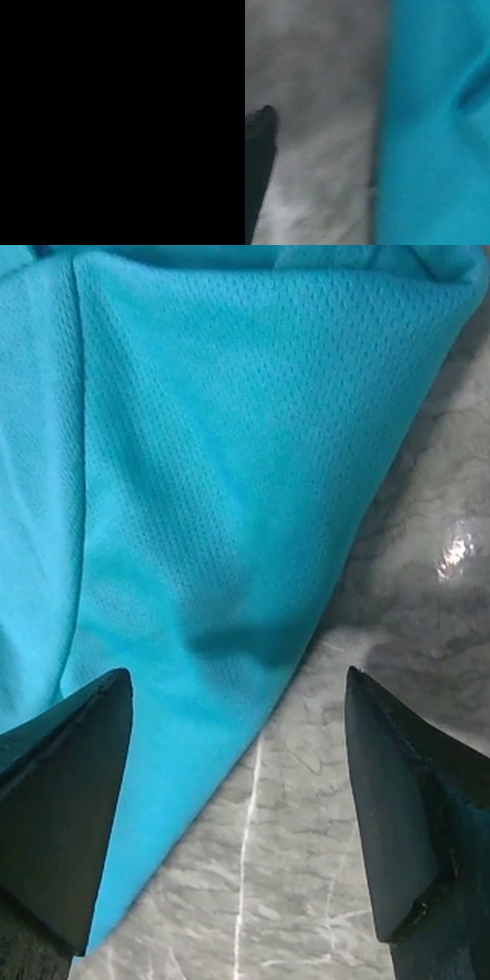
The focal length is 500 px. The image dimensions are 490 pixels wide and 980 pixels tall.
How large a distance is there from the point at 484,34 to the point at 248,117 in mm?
83

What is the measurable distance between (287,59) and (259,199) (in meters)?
0.041

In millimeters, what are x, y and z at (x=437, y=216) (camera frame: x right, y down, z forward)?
(26, 34, 182)

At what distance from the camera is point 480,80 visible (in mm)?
172

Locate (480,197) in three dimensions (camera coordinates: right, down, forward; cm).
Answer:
(4.3, 2.8, 18.7)

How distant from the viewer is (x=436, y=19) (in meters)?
0.158

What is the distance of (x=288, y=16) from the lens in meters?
0.149

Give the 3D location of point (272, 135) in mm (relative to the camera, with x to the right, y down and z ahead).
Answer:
(-28, 4, 156)

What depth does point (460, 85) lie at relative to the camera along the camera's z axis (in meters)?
0.171

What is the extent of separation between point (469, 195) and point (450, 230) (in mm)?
15

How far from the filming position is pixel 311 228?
17.8 cm

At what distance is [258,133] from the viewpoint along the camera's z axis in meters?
0.142

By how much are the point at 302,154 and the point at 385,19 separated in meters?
0.052

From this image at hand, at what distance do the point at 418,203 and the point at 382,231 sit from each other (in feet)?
0.054

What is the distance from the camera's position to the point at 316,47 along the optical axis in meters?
0.155

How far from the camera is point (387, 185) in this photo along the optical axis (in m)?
0.174

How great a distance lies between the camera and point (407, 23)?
15.9cm

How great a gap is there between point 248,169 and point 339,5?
55mm
